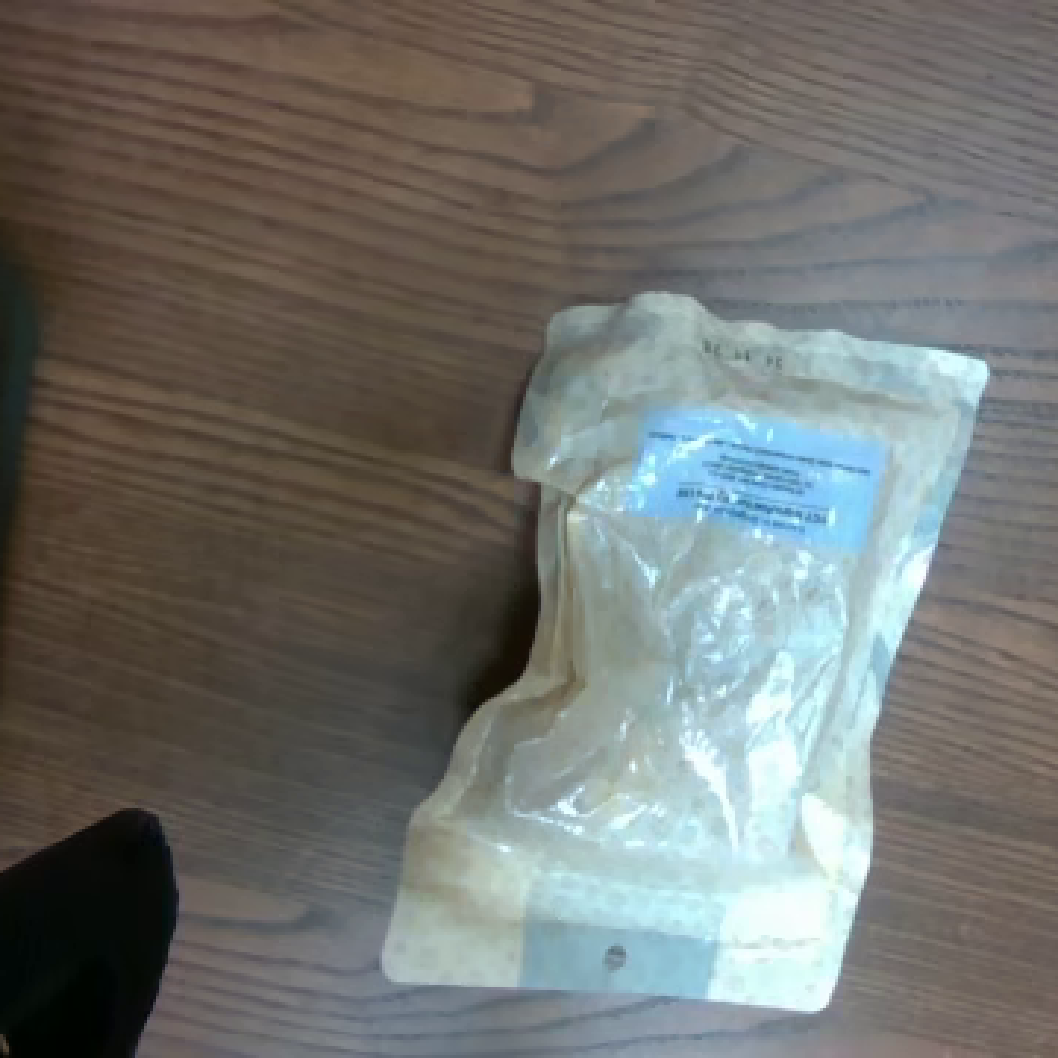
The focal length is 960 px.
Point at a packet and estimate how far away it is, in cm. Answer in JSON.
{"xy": [639, 833], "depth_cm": 29.4}
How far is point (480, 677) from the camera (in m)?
0.325
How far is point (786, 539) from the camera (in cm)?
28.6
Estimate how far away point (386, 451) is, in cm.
31.5
